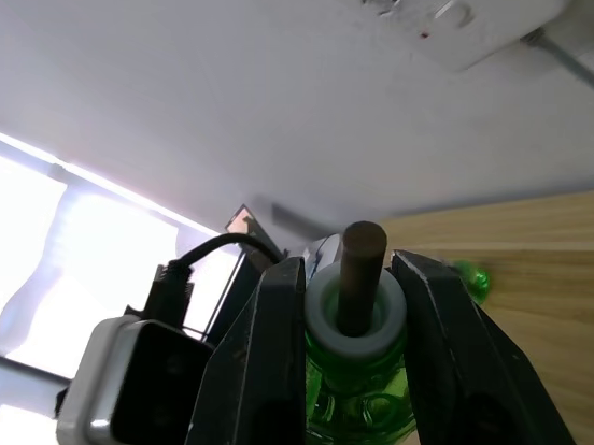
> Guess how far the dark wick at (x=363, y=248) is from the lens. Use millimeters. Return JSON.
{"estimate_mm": 71}
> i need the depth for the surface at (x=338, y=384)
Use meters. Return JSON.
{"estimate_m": 0.085}
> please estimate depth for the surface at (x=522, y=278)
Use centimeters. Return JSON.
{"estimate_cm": 35.7}
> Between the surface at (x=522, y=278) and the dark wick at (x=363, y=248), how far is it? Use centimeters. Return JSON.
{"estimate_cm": 34.4}
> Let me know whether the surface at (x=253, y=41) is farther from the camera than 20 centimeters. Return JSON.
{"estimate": true}
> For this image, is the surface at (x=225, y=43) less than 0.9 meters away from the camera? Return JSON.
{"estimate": true}
